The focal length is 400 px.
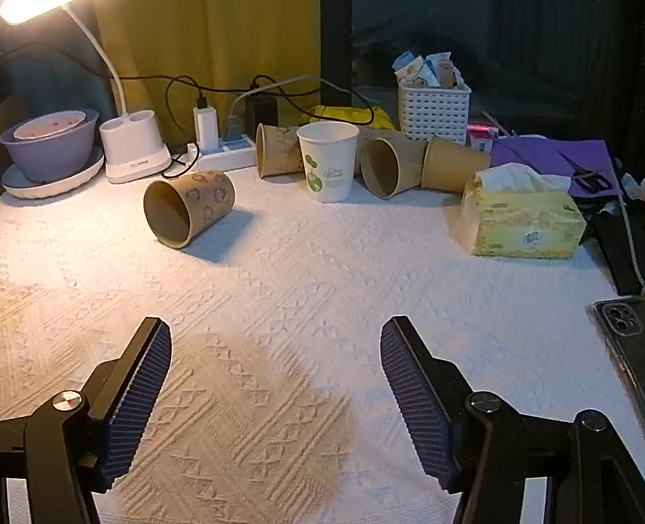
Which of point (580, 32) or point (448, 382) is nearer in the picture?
point (448, 382)

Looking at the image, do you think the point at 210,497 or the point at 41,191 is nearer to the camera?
the point at 210,497

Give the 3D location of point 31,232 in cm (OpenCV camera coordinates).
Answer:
(-35.5, -2.7, 39.2)

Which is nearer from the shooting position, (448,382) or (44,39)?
(448,382)

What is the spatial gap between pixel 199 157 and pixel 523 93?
2.278ft

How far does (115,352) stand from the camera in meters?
0.27

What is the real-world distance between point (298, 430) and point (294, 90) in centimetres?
48.3

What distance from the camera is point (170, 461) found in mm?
209

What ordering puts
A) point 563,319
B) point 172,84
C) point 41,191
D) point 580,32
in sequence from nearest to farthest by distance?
point 563,319 < point 41,191 < point 172,84 < point 580,32

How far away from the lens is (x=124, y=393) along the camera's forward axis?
7.7cm

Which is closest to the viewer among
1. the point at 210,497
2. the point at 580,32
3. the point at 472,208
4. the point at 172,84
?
the point at 210,497

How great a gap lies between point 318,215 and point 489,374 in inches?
10.15

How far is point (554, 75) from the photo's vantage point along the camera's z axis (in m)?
0.74

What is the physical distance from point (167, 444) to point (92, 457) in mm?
182

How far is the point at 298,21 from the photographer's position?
484mm

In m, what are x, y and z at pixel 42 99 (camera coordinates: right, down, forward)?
(-0.479, -0.272, 0.518)

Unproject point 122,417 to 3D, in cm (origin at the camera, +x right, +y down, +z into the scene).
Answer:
(-4.2, 3.5, 7.4)

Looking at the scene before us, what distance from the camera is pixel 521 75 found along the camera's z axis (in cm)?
71.2

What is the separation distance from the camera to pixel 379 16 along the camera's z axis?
562mm

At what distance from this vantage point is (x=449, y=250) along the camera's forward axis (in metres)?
0.39

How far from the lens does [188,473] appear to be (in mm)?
204

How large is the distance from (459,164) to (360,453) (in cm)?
34.7

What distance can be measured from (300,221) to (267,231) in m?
0.04
